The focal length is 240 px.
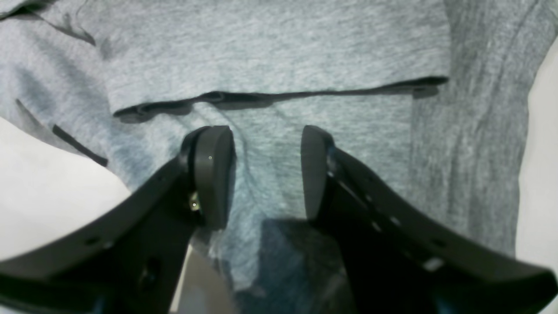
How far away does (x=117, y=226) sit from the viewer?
58 millimetres

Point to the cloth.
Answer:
(279, 52)
